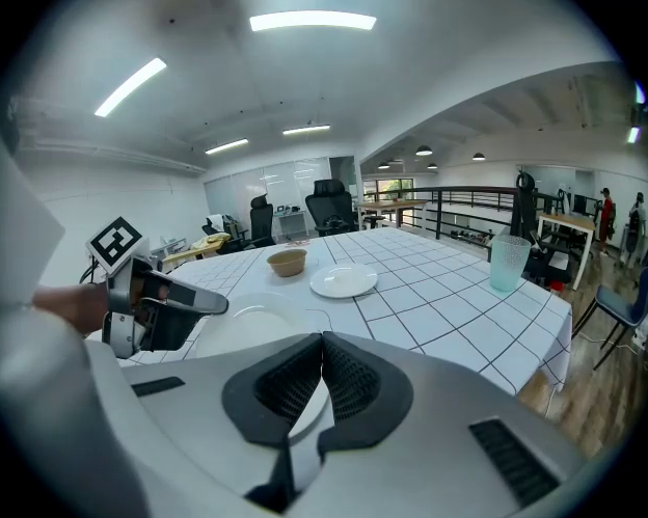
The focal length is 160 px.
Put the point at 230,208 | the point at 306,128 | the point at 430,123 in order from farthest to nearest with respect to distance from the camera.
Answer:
1. the point at 230,208
2. the point at 306,128
3. the point at 430,123

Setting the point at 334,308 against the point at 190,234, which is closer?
the point at 334,308

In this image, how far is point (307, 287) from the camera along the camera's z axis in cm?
36.1

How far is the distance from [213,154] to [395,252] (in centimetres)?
638.1

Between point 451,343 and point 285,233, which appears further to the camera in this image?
point 285,233

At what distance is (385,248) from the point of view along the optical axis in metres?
0.523

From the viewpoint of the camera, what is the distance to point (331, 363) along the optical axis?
92mm

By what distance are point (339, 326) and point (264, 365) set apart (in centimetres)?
18.2

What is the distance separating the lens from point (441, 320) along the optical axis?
0.200m

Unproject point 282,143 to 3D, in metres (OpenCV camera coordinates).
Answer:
(-1.311, -3.675, 4.235)

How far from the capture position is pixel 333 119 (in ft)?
13.009

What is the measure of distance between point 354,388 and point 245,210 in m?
5.739

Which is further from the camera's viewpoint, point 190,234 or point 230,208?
point 230,208

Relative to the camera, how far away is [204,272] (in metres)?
0.558

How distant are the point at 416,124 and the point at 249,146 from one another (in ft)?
15.574

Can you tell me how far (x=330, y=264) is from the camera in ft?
1.534

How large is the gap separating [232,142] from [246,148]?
1.065 m

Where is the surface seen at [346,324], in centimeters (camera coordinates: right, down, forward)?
(3.5, 10.3, 23.7)

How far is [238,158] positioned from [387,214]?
5652 millimetres

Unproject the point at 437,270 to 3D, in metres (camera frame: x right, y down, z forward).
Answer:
(0.274, 0.029, 0.332)

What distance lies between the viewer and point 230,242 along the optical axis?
2003 millimetres

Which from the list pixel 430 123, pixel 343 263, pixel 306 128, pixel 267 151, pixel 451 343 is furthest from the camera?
pixel 267 151

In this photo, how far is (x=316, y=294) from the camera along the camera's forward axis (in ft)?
1.082
